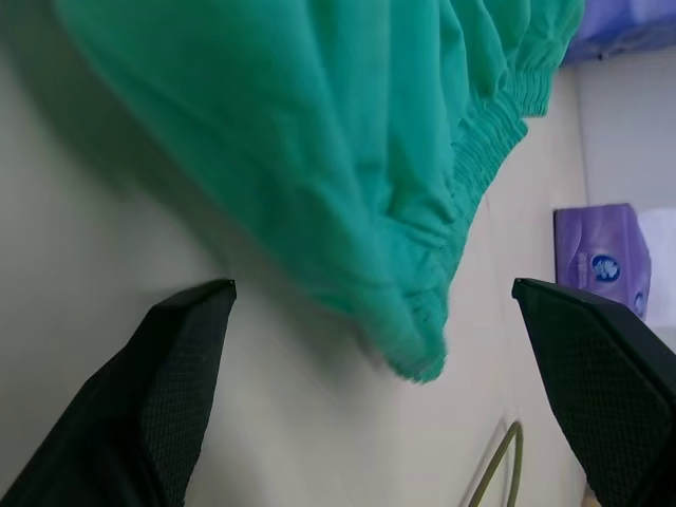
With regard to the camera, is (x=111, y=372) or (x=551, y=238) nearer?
(x=111, y=372)

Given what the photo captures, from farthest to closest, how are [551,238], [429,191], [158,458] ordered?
[551,238] → [429,191] → [158,458]

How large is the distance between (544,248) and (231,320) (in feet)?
1.18

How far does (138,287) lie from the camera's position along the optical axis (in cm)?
8.6

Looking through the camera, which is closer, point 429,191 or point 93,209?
point 93,209

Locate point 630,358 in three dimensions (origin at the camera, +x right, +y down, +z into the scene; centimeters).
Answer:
(4.5, 1.6, 6.2)

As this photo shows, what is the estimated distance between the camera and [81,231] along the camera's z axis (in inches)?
3.04

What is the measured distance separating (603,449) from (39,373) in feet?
0.32

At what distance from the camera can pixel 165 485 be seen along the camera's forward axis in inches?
2.48

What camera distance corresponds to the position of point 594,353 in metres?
0.07

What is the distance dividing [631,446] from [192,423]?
0.07 metres

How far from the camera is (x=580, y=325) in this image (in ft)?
0.24

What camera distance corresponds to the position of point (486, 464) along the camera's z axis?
0.23 metres

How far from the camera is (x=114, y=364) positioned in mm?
64

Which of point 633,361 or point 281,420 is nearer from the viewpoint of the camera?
point 633,361

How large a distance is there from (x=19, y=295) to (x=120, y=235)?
2.0cm

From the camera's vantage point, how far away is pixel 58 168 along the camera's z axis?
0.243 feet

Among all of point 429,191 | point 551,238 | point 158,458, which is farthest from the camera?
point 551,238

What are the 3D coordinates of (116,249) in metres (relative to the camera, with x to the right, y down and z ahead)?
(-0.043, -0.001, 0.082)

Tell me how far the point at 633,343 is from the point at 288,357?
0.258ft

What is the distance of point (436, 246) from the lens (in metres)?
0.12

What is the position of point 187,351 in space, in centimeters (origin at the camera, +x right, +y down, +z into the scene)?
(-2.5, 1.7, 7.1)

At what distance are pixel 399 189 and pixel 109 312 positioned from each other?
71mm
